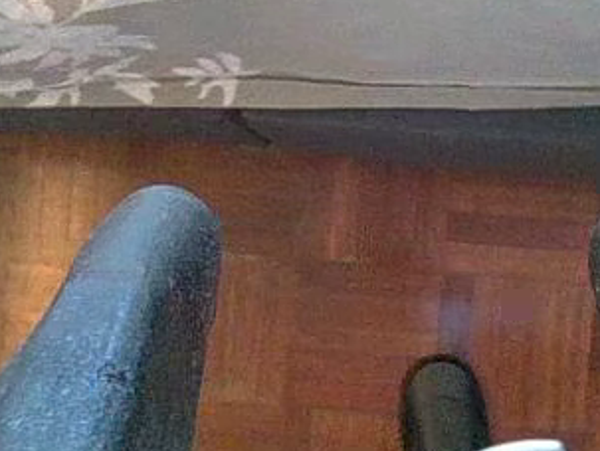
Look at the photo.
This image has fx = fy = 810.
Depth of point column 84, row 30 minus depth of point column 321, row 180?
-36.5 centimeters.

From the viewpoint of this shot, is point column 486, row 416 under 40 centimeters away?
Nope.

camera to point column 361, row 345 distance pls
68.0 centimeters.

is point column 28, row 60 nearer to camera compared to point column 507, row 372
Yep.

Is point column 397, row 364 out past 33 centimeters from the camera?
Yep.

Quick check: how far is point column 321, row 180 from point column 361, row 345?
14.4 centimeters.

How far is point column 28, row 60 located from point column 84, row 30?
5.4 centimeters.

